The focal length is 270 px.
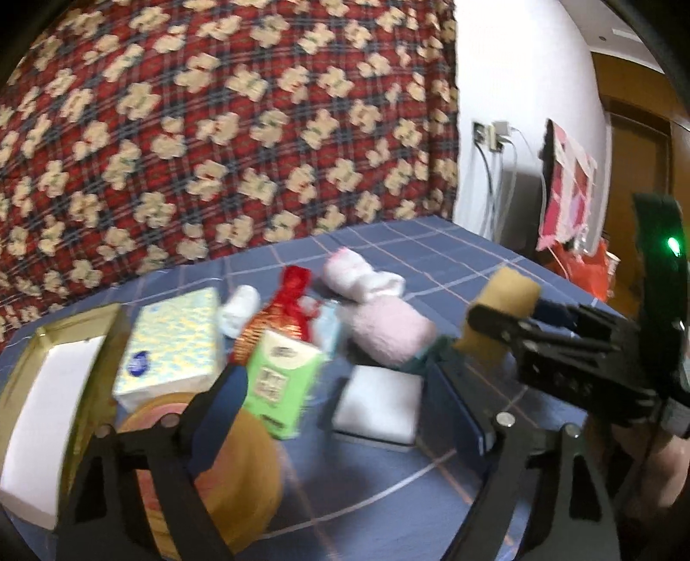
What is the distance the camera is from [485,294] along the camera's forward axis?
0.166 meters

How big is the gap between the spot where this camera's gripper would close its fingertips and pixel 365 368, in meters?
0.066

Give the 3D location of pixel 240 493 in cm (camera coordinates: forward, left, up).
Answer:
(9.5, 4.7, -9.6)

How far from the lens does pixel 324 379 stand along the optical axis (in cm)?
22.1

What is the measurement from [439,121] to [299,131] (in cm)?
35.3

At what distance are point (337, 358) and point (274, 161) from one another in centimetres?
39.0

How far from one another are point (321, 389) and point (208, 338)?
4.02 inches

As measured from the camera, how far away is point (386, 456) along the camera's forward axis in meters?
0.156

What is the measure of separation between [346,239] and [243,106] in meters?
0.330

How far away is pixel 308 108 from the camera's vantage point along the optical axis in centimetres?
41.7

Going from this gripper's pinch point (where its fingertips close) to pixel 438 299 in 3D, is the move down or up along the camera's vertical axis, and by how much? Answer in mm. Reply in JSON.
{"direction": "up", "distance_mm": 30}

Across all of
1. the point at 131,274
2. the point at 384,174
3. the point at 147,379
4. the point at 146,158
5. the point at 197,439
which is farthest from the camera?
the point at 384,174

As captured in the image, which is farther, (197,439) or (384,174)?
(384,174)

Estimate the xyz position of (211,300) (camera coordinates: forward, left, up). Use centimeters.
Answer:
(24.0, 12.4, -0.5)

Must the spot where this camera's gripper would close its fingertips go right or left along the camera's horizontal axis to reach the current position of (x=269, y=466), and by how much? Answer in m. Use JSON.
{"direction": "left", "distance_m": 0.037}

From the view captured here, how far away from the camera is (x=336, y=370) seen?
0.757ft

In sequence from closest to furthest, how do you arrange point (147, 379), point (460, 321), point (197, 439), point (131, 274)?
1. point (197, 439)
2. point (147, 379)
3. point (460, 321)
4. point (131, 274)

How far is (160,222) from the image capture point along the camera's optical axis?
0.383 meters

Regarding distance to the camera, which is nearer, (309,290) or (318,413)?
(318,413)

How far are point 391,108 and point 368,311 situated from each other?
498mm

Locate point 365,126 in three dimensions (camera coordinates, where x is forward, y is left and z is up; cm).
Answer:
(47.4, -5.9, 35.7)

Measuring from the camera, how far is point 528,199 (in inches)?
28.46

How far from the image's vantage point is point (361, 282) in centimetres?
27.9

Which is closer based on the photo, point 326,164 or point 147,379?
point 147,379

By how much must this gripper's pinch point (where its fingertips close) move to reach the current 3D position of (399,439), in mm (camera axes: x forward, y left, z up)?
(17, -40, -57)

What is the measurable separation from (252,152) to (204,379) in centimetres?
40.7

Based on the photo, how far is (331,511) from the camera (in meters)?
0.122
